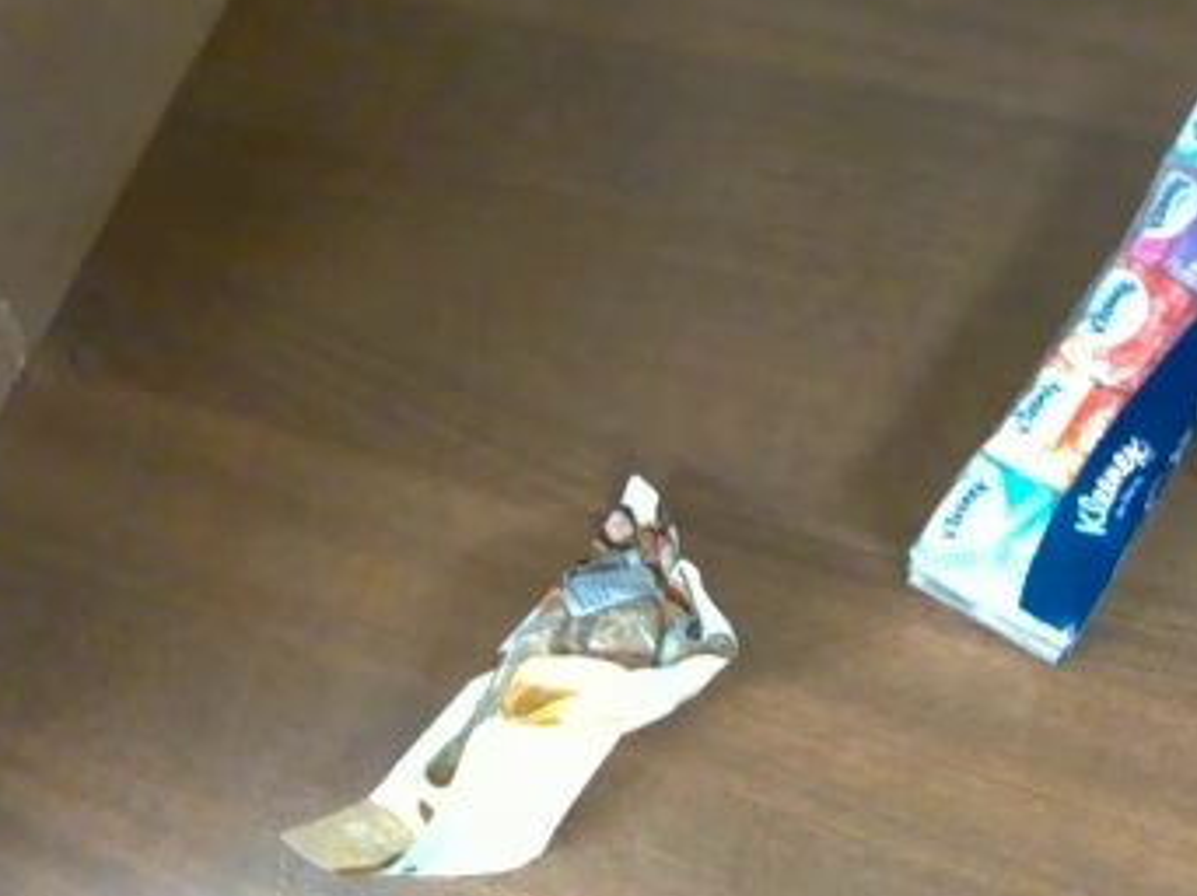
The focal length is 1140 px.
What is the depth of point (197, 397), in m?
0.595
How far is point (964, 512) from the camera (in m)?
0.460
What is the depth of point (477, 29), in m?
0.650
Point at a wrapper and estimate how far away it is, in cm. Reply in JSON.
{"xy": [624, 642], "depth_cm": 45.0}
